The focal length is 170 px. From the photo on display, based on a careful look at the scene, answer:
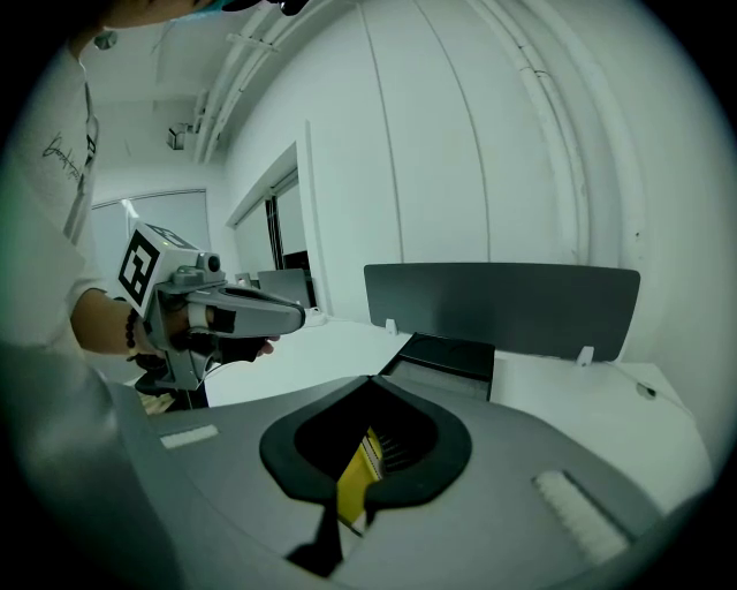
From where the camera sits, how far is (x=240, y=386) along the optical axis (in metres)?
0.392

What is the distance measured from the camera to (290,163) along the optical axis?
1.028 m

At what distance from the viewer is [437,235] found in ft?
1.816

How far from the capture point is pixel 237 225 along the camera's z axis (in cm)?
215.7

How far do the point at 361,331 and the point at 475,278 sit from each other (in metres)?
0.452

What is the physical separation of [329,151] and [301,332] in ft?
2.864

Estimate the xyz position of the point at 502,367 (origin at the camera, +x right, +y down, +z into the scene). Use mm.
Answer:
(341, 193, 363)

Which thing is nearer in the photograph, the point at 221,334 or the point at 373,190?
the point at 221,334

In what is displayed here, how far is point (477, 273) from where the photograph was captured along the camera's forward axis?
396 millimetres

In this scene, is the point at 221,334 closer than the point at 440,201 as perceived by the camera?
Yes

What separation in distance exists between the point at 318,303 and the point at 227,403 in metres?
0.719

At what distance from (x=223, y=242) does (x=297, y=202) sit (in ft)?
6.273

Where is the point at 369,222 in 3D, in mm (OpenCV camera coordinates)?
(-3, -287, 694)

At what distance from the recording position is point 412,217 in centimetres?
58.5

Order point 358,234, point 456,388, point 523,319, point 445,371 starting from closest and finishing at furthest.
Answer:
point 456,388 < point 445,371 < point 523,319 < point 358,234

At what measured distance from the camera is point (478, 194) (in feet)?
1.432

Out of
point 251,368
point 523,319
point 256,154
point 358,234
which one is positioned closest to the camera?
point 523,319

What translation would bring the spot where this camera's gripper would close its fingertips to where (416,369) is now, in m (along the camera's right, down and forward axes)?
(0.105, 0.110, 0.237)

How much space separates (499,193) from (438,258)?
0.934ft

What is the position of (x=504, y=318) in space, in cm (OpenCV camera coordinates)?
(35.1, 6.9, 38.4)

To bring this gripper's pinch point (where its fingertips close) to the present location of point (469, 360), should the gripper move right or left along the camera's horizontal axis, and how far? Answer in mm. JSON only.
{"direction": "right", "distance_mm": 212}

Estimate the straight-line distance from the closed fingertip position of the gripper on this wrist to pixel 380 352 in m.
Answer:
0.441

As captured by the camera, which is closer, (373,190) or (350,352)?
(350,352)

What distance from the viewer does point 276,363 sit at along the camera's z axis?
50.3 centimetres

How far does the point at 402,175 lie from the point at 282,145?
0.955 m

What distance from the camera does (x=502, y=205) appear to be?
406 millimetres

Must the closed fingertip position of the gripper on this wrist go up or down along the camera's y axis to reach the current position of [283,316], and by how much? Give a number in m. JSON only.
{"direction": "up", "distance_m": 0.031}
